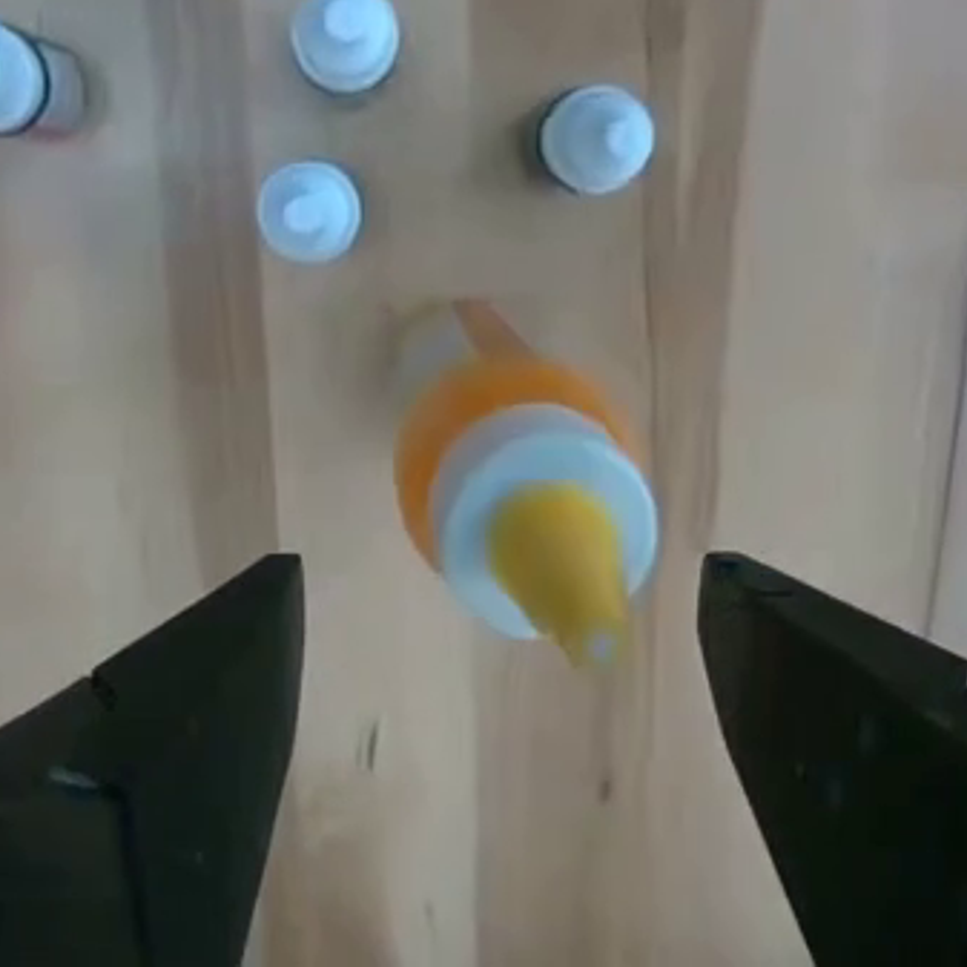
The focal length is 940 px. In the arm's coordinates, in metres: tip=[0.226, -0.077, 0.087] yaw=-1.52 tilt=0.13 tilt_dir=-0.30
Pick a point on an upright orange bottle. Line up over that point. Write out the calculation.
Upright orange bottle: at (517, 503)
Spot straight below the gripper: (522, 606)
Gap right in the image ≈ 0.000 m
Gap up in the image ≈ 0.013 m
Image right, in the arm's axes = (cos(yaw), sin(yaw)) = (cos(-1.52), sin(-1.52)) = (0.051, -0.999)
Image up, in the arm's axes = (-sin(yaw), cos(yaw)) = (0.999, 0.051)
Move = gap right × image right + gap up × image up = 0.000 × (0.051, -0.999) + 0.013 × (0.999, 0.051) = (0.013, 0.001) m
Target = tip + move = (0.226, -0.077) + (0.013, 0.001) = (0.239, -0.076) m
Distance to move = √(0.013² + 0.001²) = 0.013 m
Lined up before the move (within 0.02 m)? 0.013 < 0.02, so yes
